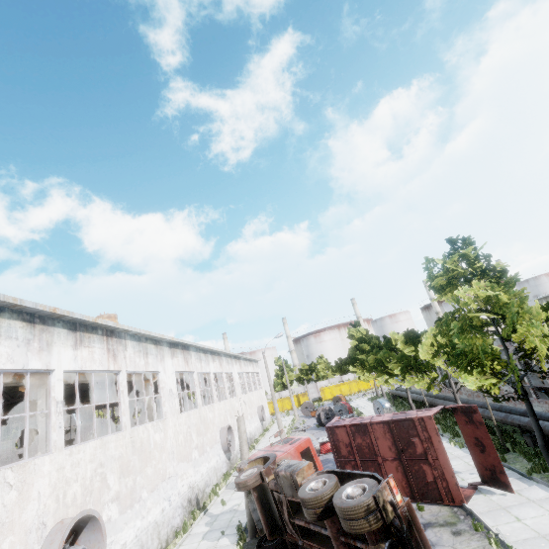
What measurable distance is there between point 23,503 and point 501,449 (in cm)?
1951

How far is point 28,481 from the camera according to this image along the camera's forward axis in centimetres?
902

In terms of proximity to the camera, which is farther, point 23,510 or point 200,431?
point 200,431

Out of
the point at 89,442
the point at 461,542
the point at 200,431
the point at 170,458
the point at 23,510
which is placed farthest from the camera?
the point at 200,431

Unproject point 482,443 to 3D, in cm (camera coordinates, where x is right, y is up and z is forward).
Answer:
(811, -665, 1279)

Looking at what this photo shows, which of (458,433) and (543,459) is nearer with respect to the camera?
(543,459)

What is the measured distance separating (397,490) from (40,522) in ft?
32.9

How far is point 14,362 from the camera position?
9.52m

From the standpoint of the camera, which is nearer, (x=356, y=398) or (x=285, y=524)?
(x=285, y=524)

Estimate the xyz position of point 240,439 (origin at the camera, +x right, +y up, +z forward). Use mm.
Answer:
(-1618, -7826, 15078)

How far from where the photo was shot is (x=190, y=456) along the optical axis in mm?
19623

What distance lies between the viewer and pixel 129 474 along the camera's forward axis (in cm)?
1348

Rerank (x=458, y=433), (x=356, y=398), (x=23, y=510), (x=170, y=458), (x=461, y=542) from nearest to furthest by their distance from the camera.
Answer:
(x=23, y=510) < (x=461, y=542) < (x=170, y=458) < (x=458, y=433) < (x=356, y=398)

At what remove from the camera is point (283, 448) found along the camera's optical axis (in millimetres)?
13870

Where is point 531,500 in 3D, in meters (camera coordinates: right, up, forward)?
(8.85, -7.80, 11.35)

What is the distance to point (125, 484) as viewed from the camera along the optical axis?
42.9 ft

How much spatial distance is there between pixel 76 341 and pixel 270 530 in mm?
10468

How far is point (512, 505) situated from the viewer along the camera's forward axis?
1129cm

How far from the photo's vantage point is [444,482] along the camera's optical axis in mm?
12449

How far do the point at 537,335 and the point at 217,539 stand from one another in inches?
628

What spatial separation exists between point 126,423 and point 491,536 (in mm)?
13928

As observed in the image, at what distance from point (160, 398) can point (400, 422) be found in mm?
12767

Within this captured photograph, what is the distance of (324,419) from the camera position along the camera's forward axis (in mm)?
34830
